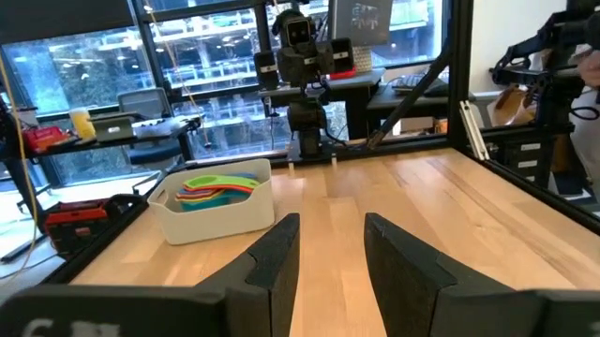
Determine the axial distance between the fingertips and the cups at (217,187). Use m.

0.374

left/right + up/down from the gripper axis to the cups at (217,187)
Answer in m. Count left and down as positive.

[0.155, 0.144]

